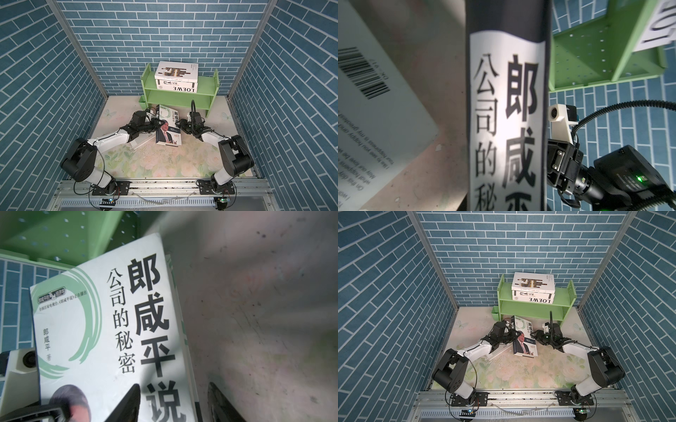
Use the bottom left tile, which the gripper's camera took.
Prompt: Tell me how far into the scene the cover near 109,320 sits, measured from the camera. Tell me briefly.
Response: Looks like 11.4 cm.

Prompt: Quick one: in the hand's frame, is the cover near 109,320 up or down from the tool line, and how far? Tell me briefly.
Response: Estimate: 3.7 cm up.

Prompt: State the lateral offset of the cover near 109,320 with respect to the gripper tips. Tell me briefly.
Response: About 5.8 cm left.

